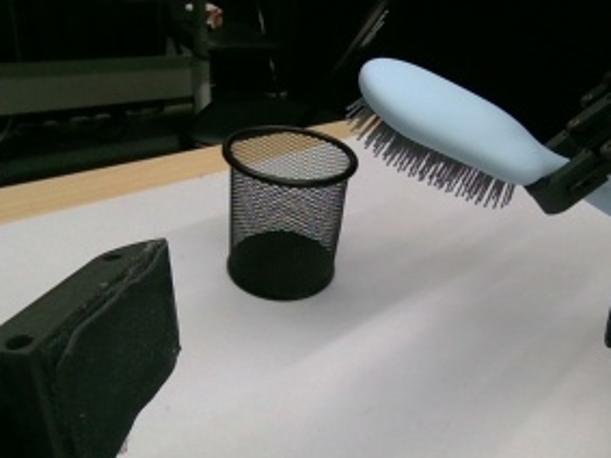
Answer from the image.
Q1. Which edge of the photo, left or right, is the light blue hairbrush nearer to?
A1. Right.

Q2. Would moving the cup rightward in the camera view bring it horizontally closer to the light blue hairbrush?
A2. Yes.

